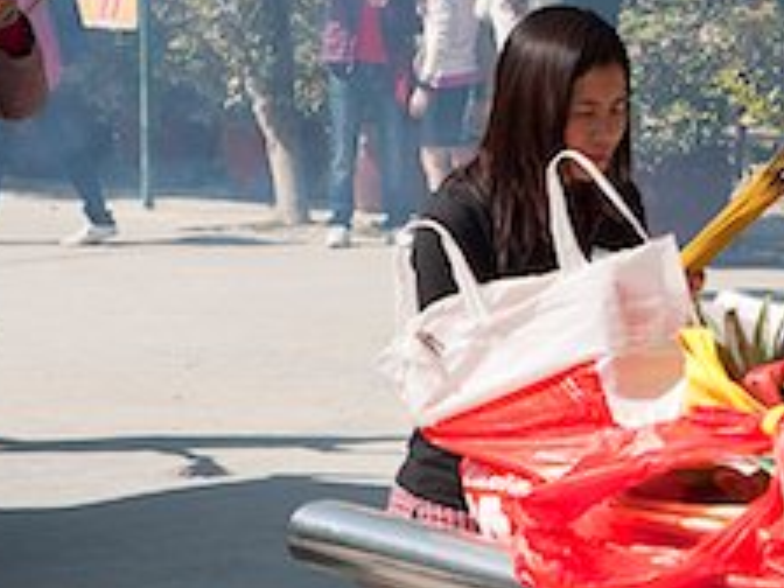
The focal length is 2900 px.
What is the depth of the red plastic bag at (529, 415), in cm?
326.6
